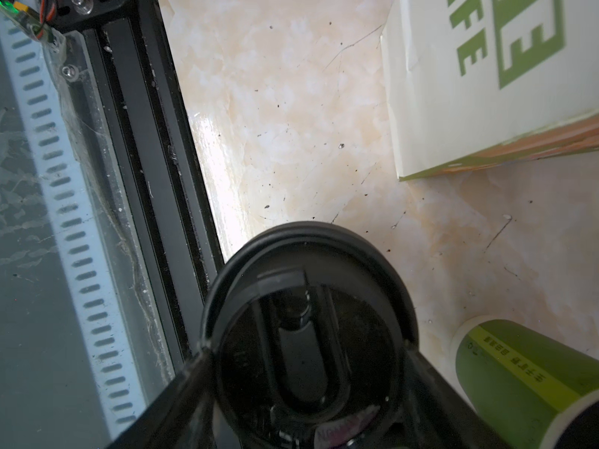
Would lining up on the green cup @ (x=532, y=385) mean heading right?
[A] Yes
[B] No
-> A
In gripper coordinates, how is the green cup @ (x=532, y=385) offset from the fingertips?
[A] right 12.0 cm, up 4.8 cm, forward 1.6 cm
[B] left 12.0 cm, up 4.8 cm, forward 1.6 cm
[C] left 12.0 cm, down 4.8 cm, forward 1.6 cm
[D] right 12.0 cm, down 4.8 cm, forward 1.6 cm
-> D
